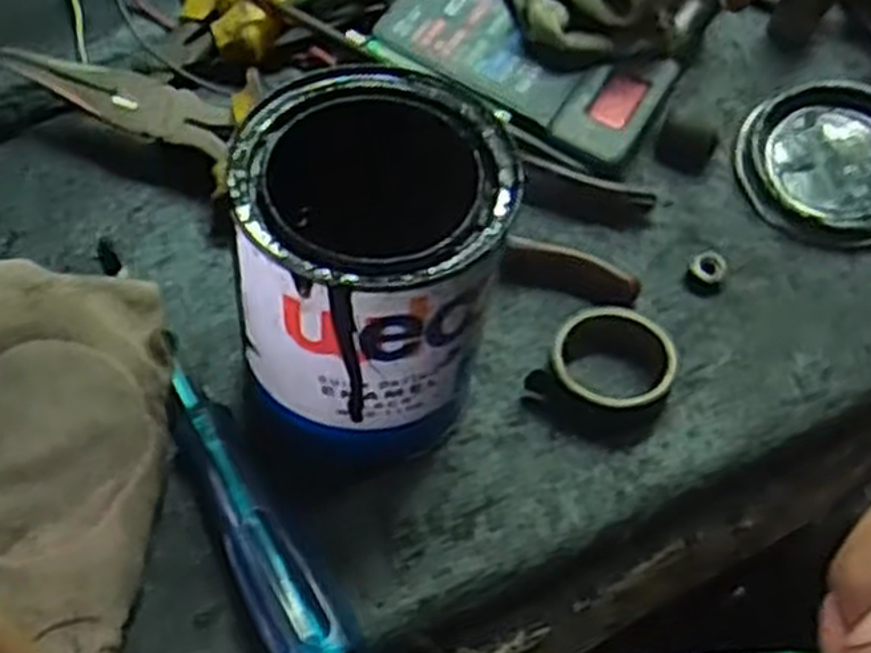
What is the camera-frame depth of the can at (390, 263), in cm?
32.4
